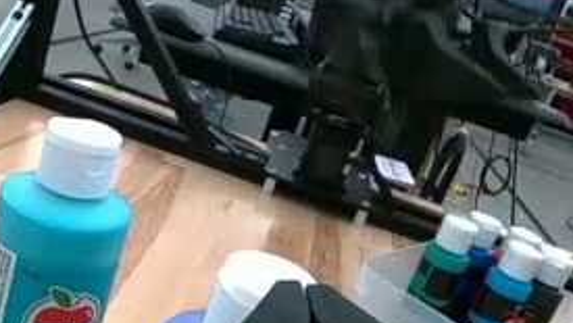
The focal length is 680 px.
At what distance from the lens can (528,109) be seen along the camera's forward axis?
51.2cm

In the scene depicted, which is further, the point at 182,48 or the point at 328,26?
the point at 182,48

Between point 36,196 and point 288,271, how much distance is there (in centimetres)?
9.9

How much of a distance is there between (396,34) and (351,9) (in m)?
0.07

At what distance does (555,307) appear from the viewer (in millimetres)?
541

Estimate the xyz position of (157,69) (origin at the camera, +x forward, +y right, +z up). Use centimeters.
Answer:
(74.8, -14.3, 10.1)

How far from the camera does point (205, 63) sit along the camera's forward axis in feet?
3.54

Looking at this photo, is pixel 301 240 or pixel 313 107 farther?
pixel 313 107

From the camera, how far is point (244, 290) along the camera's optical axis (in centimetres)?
18.0

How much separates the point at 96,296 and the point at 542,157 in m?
5.02

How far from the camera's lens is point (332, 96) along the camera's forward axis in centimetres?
73.4

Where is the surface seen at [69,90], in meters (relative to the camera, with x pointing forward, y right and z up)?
(0.798, -0.259, 0.084)

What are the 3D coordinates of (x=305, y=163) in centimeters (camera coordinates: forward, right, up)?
(77.5, 2.0, -0.3)

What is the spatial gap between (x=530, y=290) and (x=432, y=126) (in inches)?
5.72

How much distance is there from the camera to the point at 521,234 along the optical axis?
0.56 metres

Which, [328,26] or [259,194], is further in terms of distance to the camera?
[259,194]

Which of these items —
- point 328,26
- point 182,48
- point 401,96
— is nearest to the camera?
point 401,96

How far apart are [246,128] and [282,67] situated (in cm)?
11.9

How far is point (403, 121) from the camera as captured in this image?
1.749 feet

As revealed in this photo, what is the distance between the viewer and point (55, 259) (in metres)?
0.23

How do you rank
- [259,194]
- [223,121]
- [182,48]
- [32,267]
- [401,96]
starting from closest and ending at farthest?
[32,267]
[401,96]
[259,194]
[223,121]
[182,48]

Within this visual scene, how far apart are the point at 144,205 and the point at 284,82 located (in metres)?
0.51

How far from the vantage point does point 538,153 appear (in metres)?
4.94
